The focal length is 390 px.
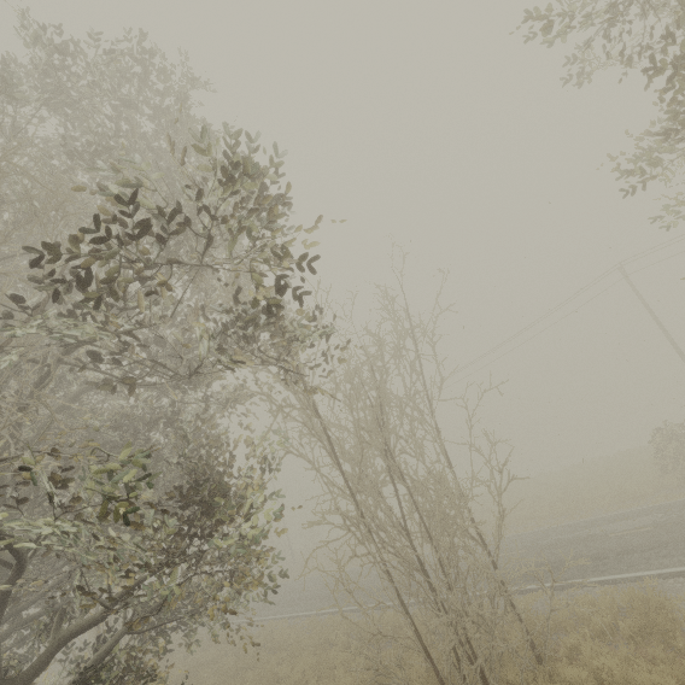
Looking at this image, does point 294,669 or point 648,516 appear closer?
point 294,669

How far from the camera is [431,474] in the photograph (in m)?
10.4

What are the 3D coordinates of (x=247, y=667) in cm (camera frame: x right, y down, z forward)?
(-405, 1395, 1660)

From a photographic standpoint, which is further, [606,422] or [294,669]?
[606,422]

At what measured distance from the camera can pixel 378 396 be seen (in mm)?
9940

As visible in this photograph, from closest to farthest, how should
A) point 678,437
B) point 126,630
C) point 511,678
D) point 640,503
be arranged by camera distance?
point 126,630 < point 511,678 < point 640,503 < point 678,437

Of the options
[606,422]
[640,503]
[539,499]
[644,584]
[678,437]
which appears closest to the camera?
[644,584]

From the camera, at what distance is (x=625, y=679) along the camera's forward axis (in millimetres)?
7524

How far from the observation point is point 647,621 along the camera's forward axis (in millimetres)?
8694

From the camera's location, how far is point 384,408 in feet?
34.8

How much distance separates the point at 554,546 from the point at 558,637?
24.6 ft

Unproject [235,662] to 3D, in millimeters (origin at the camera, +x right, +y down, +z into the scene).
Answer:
(-4766, 14355, 17346)

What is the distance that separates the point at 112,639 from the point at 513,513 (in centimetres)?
2575

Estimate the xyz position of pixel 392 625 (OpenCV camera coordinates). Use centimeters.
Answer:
(184, 1031, 1399)

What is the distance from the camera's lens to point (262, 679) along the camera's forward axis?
561 inches

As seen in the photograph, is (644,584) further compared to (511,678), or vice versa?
(644,584)

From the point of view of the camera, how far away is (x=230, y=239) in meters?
4.39

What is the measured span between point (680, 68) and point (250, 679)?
20956mm

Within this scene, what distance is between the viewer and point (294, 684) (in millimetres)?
12464
